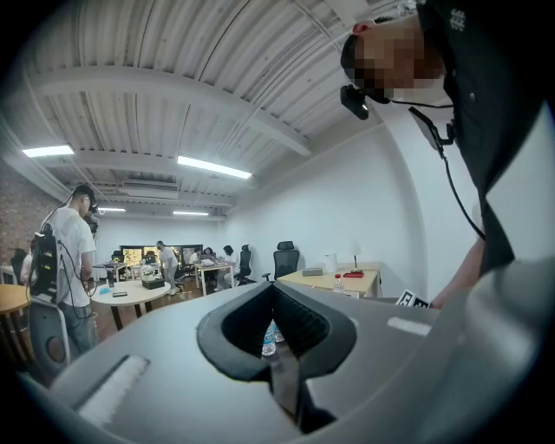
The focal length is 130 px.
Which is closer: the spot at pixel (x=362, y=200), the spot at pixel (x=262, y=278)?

The spot at pixel (x=362, y=200) is closest.

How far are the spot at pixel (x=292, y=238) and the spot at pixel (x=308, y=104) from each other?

That's roughly 2.24 m.

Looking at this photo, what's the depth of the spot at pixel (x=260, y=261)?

Close to 3.21 m.

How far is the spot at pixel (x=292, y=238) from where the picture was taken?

About 2.49 m from the camera.

